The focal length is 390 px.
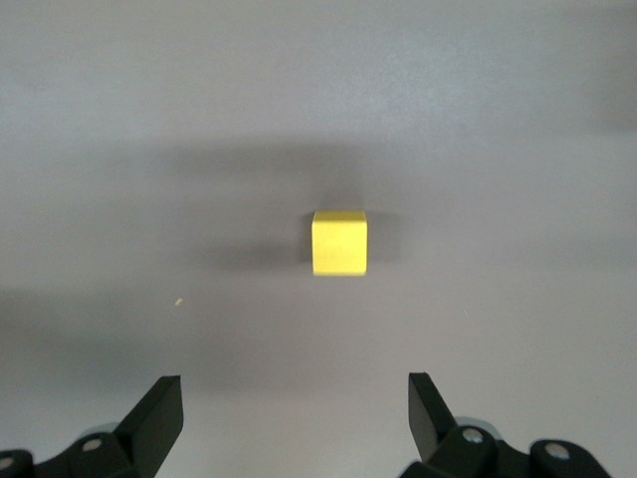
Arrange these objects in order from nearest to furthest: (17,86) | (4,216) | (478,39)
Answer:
(478,39) → (17,86) → (4,216)

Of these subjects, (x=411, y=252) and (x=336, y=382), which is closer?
(x=411, y=252)

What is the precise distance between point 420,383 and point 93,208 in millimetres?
393

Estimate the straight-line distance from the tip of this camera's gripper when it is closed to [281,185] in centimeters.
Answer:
24.9

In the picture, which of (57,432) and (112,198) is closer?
(112,198)

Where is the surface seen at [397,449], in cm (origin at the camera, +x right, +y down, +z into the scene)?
(9.4, 25.6, 46.8)

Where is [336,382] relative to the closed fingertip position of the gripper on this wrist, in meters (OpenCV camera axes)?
(0.029, 0.105, 0.282)

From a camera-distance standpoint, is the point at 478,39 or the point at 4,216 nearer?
the point at 478,39

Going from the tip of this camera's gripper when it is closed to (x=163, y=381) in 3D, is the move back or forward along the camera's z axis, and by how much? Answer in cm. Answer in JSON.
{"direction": "back", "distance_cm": 2.0}

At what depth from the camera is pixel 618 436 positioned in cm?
44.1

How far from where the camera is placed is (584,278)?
389 millimetres

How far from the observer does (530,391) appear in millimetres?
432

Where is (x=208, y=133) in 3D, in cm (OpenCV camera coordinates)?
(-10.9, -10.4, 37.3)

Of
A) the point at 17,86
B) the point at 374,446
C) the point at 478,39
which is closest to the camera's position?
the point at 478,39

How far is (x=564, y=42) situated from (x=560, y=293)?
23.8 centimetres

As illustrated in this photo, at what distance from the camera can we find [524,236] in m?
0.381

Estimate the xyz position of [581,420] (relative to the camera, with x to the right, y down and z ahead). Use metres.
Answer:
(0.299, 0.207, 0.438)

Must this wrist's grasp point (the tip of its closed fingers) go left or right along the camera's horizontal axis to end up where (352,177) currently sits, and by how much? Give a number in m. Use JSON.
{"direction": "right", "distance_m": 0.042}

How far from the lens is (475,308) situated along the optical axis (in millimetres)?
407

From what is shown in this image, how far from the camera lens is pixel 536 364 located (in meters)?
0.421

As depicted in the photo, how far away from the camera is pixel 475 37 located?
1.094 feet

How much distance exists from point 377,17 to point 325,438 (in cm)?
46.1

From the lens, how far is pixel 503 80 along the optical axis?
34.2 cm

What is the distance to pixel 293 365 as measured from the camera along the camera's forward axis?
1.452 ft

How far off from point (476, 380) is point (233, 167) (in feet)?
1.157

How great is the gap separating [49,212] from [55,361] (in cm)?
18.9

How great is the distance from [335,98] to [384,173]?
0.084 m
